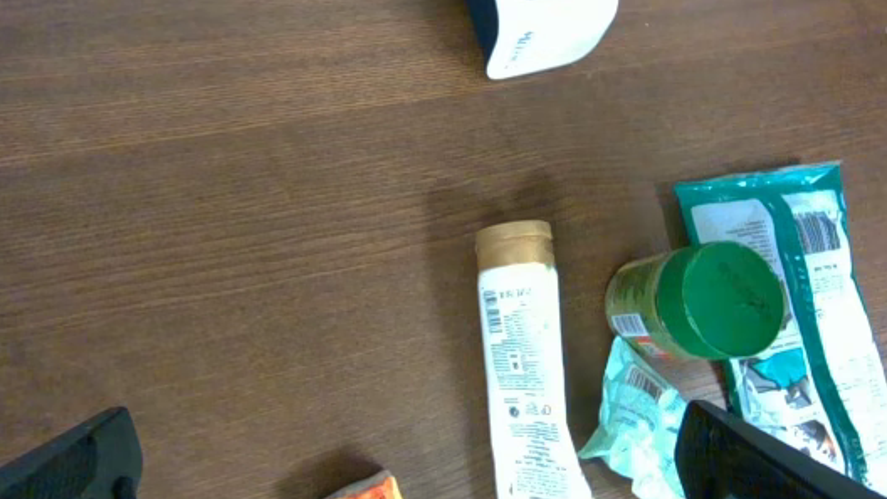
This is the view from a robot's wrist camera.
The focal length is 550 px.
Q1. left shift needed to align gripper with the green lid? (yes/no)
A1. No.

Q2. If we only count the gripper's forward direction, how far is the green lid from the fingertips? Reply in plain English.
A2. Around 18.7 cm forward.

